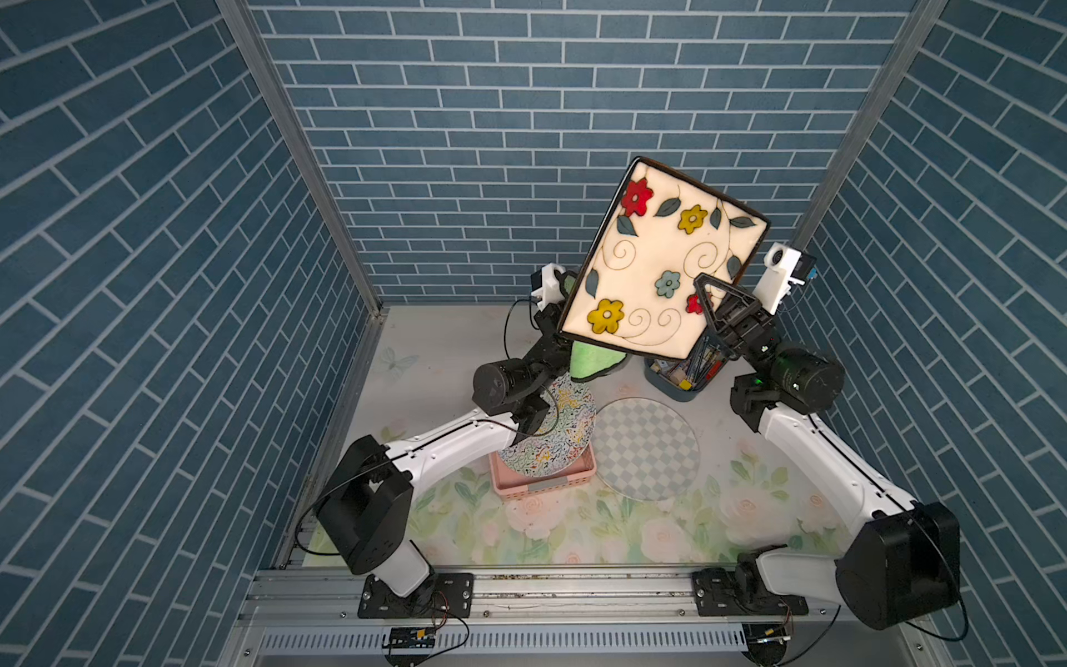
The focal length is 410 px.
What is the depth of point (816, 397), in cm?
50.0
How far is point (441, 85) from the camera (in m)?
0.810
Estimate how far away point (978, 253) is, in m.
0.637
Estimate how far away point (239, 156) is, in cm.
73.0
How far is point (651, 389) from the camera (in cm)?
104.0
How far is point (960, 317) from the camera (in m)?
0.667
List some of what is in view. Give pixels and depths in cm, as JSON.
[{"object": "round checkered plate", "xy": [646, 449], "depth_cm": 93.7}, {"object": "pink perforated plastic basket", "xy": [508, 483], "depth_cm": 87.0}]
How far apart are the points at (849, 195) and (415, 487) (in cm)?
106.7
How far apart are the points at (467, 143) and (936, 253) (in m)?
0.922
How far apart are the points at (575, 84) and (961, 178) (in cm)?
68.5
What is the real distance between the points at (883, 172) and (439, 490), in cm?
112.6
